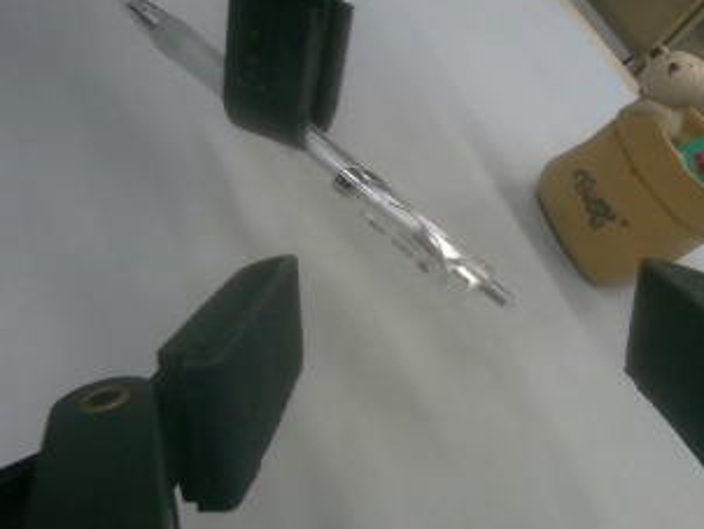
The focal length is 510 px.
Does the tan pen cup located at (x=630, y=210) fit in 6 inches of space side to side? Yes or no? Yes
